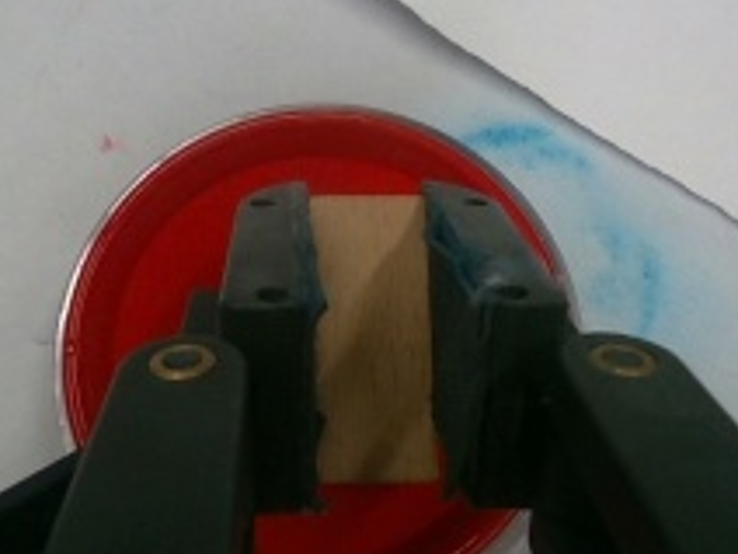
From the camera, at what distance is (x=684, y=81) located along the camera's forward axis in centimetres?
13.7

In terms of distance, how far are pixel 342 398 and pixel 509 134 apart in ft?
0.201

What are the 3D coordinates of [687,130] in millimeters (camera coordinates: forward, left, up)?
(135, -55, 25)

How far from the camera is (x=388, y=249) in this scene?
100 mm

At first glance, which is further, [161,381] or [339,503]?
[339,503]

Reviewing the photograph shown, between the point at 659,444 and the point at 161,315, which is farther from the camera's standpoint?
the point at 161,315

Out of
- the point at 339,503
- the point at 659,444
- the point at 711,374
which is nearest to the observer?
the point at 659,444

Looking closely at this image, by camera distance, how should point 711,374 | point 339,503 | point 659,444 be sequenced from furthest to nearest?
1. point 711,374
2. point 339,503
3. point 659,444

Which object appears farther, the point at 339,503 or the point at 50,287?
the point at 50,287

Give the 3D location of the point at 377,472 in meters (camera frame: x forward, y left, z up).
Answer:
(0.099, -0.001, -0.026)

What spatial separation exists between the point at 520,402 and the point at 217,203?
0.058m

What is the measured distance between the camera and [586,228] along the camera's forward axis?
0.131 m

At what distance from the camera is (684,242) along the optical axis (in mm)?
131

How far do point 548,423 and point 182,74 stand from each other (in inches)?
3.62

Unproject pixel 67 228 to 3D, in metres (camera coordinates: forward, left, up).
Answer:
(0.129, 0.053, 0.008)

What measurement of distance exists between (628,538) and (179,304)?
73mm

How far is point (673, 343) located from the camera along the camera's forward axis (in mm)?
126

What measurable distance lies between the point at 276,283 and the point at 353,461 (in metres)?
0.029

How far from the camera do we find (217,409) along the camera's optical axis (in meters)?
0.069

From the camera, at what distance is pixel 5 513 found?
0.214 ft

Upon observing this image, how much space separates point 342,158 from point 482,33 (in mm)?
38

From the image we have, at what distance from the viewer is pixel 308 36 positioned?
13.8 centimetres

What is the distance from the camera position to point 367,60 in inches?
5.39
